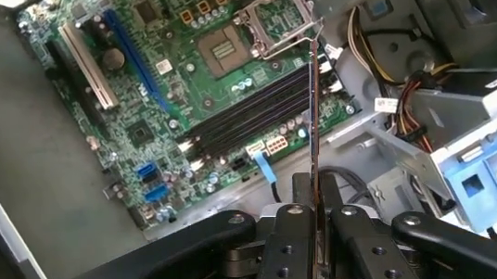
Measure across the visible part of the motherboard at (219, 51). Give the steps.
Actual size ≈ 24.9 cm
Edge pixels: (79, 124), (310, 4)
Size in the image = sqrt((310 - 79)^2 + (124 - 4)^2) = 260 px
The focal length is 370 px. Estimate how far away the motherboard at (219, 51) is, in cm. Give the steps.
Depth = focal length * actual size / size in the image = 370 * 24.9 / 260 = 35.4 cm
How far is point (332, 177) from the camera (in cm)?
16.6
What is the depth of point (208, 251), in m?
0.099
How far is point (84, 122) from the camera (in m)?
0.351
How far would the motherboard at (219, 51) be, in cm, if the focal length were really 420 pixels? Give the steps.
Depth = focal length * actual size / size in the image = 420 * 24.9 / 260 = 40.2 cm
